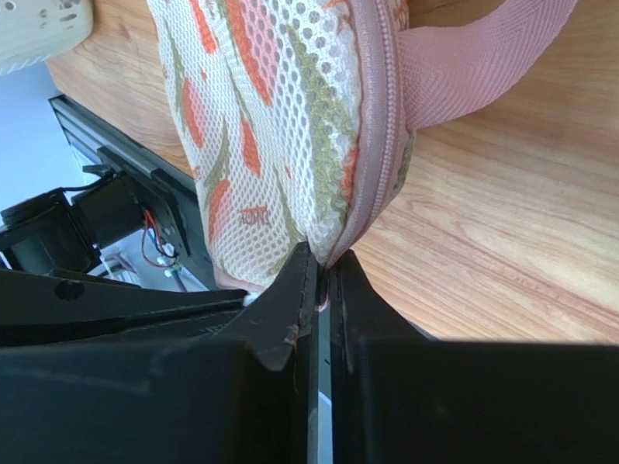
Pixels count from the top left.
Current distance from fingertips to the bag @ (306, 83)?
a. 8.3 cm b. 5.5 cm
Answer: b
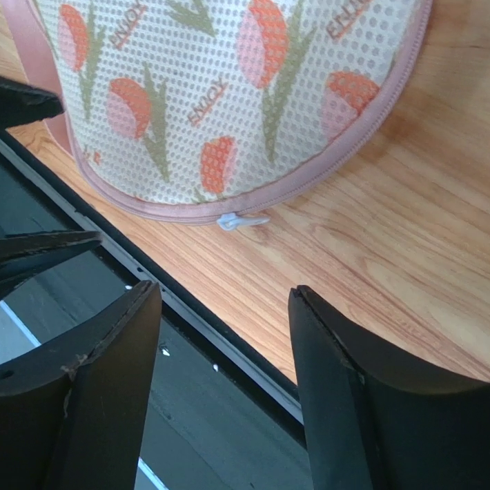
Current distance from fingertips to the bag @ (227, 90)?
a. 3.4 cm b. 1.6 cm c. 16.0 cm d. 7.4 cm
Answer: d
